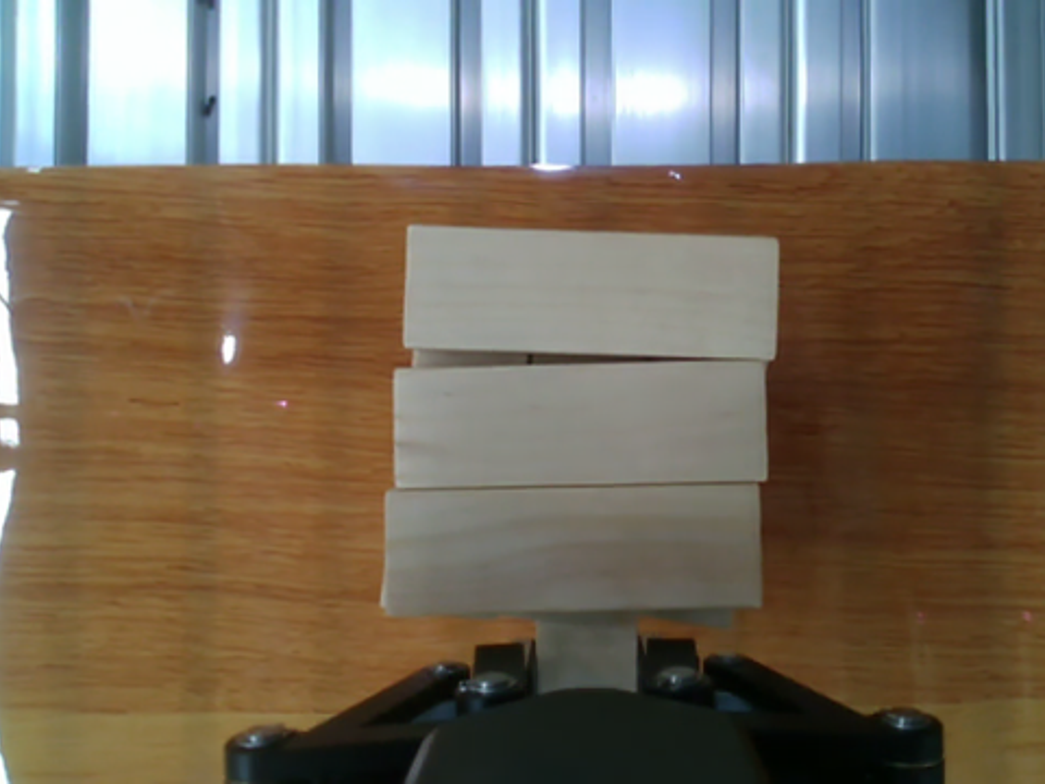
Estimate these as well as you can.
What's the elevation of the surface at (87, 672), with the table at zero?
Its height is 0.0 inches.
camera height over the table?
The camera is at 11.7 inches.
